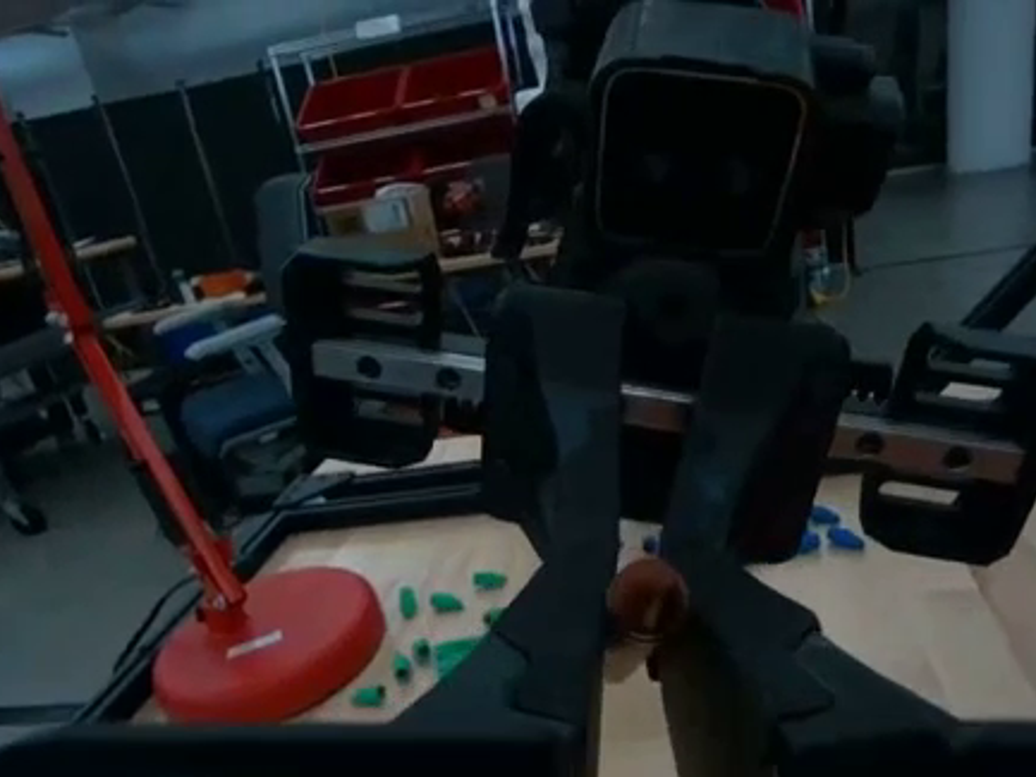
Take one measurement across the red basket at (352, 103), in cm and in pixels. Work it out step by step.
Real size: about 50.3 cm
Opposite edges: (300, 115), (401, 96)
Apparent size = sqrt((401 - 300)^2 + (115 - 96)^2) = 103 px
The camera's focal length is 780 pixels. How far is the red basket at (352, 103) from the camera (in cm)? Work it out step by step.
Distance = focal length * real size / apparent size = 780 * 50.3 / 103 = 380.9 cm
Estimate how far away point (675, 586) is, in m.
0.088
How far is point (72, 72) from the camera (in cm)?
426.4
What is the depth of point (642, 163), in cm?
17.8
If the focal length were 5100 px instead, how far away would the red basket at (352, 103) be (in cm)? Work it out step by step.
Distance = focal length * real size / apparent size = 5100 * 50.3 / 103 = 2490.6 cm
